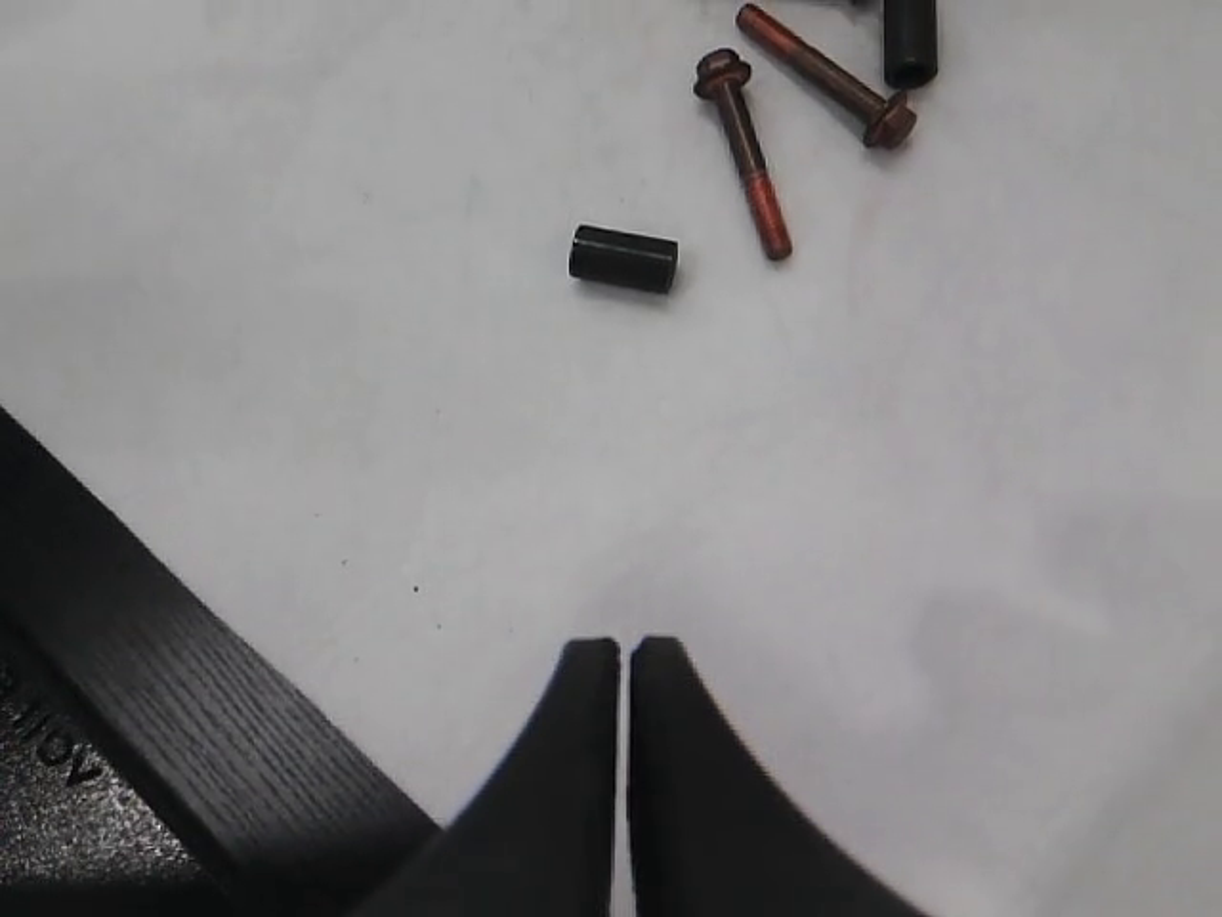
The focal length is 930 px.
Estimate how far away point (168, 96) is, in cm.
34.6
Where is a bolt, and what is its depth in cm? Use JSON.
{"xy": [722, 71], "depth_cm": 31.8}
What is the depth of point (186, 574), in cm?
30.6
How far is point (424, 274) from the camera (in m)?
0.33
